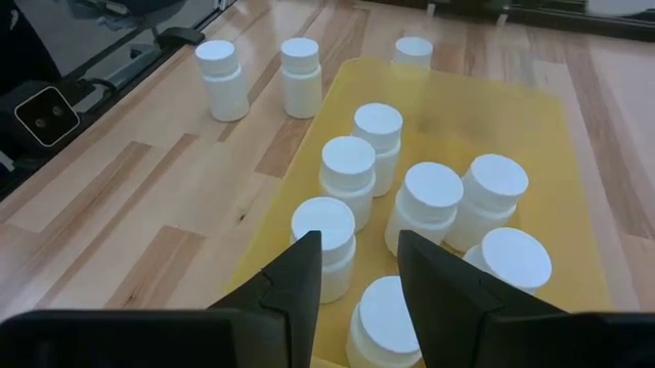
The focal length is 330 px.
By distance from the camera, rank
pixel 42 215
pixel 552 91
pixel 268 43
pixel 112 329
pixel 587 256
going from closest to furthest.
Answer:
pixel 112 329 < pixel 587 256 < pixel 42 215 < pixel 552 91 < pixel 268 43

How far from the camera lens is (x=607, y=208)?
11.19 inches

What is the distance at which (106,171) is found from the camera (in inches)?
11.72

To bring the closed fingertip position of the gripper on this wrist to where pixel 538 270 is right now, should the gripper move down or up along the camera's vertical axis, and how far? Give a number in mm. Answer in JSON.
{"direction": "down", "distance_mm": 24}

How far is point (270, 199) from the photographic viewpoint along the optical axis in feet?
0.924

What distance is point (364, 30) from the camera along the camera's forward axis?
483 millimetres

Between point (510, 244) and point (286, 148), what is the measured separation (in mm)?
211

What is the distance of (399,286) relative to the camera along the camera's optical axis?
0.161 meters

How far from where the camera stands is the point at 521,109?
29.0 cm

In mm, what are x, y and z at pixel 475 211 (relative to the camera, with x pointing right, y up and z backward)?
(95, -16, -215)

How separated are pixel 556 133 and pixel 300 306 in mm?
267

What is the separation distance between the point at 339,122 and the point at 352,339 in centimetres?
16.9

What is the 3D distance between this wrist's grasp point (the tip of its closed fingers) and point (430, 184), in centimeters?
10.8

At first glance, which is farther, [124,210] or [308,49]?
[308,49]

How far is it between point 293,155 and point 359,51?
0.688 feet

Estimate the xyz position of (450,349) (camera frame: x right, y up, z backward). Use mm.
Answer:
(26, -35, -70)

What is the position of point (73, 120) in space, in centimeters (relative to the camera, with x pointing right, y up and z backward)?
(-24.5, 6.3, -31.6)

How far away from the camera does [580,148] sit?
0.331 meters

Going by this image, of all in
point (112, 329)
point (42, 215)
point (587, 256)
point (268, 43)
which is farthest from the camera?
point (268, 43)

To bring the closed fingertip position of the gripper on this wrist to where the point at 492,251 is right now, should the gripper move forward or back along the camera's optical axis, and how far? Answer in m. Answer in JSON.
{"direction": "forward", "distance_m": 0.065}

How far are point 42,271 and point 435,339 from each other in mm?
281

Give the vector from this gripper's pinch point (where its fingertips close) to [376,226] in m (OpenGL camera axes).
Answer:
(0.027, -0.014, -0.157)

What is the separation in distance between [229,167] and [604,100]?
42.7 cm

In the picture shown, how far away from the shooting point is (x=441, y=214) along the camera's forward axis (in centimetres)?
19.8

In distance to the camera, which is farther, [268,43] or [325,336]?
[268,43]

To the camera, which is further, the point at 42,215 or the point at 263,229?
the point at 42,215

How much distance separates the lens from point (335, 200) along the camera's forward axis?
193mm
